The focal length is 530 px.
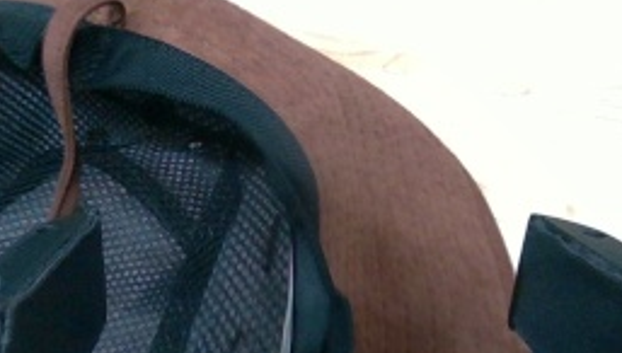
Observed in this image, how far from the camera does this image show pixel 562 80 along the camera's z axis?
25.0 cm

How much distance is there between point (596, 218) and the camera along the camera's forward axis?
208 millimetres

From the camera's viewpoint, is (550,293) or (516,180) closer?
(550,293)

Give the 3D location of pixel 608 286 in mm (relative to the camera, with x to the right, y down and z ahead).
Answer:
(43, 16, 79)

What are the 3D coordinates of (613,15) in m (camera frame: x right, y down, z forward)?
(0.144, -0.077, 0.275)

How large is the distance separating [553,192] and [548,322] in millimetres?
133

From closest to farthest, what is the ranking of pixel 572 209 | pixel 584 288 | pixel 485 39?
1. pixel 584 288
2. pixel 572 209
3. pixel 485 39

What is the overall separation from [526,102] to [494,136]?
0.084 ft

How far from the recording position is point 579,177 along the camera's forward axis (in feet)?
0.72

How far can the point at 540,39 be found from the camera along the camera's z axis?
0.27 m

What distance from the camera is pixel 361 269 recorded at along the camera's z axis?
0.18 meters

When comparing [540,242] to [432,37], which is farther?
[432,37]

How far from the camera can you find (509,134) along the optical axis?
231 millimetres

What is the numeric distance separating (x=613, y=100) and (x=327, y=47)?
0.13 metres

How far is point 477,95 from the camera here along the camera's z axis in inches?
9.62

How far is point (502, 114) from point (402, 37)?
0.205 ft

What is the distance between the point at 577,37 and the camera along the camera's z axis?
26.7cm
